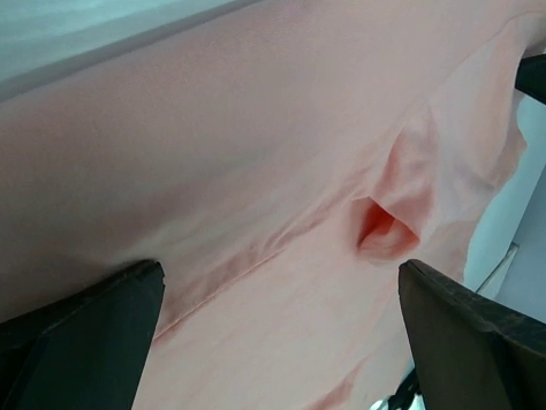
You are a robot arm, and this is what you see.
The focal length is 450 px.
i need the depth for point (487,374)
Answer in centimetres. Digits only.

7.3

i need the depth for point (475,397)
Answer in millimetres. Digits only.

76

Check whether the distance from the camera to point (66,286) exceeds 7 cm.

Yes.

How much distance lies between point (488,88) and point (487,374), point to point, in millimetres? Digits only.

268

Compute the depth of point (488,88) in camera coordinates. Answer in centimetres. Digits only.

29.4

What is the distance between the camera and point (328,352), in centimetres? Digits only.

31.0

